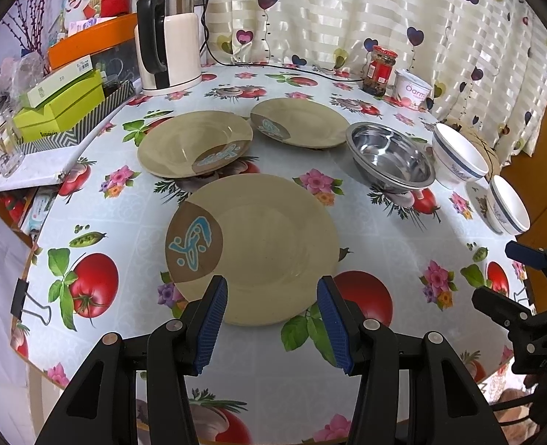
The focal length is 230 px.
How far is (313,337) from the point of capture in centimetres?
15.6

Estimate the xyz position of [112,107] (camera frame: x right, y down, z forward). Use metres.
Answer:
(-0.347, -0.250, 0.349)

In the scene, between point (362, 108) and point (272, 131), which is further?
point (362, 108)

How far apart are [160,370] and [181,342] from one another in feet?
0.06

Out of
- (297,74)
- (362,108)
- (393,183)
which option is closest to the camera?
(393,183)

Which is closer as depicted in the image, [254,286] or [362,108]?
[254,286]

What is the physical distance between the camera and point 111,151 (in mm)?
265

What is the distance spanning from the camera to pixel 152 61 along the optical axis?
27.8 cm

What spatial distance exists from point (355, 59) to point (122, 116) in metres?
0.62

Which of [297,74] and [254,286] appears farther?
[297,74]

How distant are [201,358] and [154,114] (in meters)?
0.40

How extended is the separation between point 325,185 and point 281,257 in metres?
0.11

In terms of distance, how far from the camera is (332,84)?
48.1 centimetres

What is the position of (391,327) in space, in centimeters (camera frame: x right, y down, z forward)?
(10.3, 9.0, 16.1)

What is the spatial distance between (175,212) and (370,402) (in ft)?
0.66

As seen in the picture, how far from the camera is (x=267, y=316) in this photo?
153mm

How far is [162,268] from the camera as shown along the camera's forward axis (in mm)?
178

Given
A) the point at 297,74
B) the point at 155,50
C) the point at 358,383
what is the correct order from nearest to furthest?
the point at 358,383 < the point at 155,50 < the point at 297,74

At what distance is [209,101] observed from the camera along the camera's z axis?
1.172 ft

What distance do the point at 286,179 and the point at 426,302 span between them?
19.2 cm

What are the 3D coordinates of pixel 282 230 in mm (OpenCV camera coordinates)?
(8, 8, 205)

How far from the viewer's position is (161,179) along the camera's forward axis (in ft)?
0.78

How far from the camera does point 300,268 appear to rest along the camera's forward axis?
184mm
